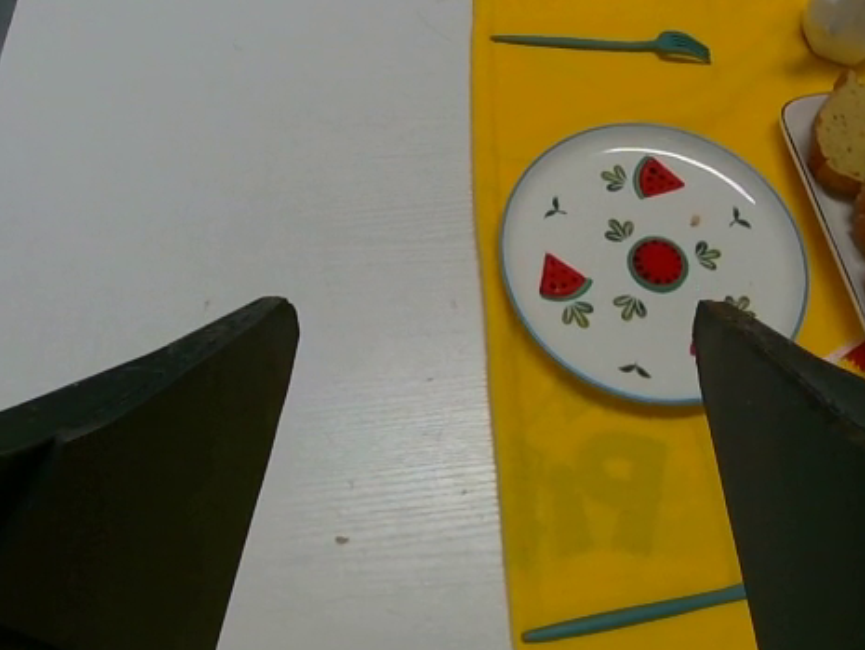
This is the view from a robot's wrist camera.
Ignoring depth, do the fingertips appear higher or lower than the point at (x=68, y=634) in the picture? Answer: The fingertips are higher in the picture.
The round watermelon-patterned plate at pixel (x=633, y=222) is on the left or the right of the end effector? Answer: Right, as far as I can tell.
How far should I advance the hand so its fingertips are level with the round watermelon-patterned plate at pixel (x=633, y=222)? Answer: 24.2 cm from the fingertips.
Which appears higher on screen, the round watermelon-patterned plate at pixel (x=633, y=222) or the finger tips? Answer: The round watermelon-patterned plate at pixel (x=633, y=222) is higher in the picture.
